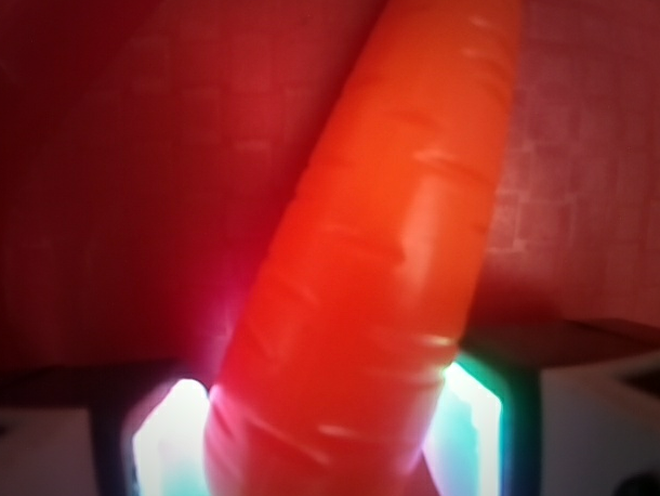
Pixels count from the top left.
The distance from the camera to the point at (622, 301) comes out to 6.3 cm.
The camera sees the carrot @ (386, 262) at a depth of 4.5 cm.
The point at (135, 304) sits 5.8 cm from the camera.
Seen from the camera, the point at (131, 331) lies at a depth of 5.8 cm.
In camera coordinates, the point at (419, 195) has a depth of 4.5 cm.
